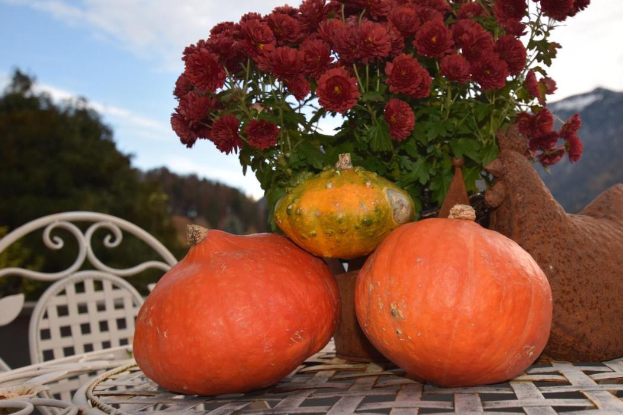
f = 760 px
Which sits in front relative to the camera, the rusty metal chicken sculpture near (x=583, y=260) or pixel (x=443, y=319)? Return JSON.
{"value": "pixel (x=443, y=319)"}
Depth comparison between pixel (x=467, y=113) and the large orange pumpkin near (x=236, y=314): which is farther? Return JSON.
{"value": "pixel (x=467, y=113)"}
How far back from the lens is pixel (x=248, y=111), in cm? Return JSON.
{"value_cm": 83.8}
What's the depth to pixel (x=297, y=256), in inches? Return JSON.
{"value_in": 30.0}
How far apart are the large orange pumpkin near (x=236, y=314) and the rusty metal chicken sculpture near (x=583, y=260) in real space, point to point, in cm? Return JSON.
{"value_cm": 35.1}
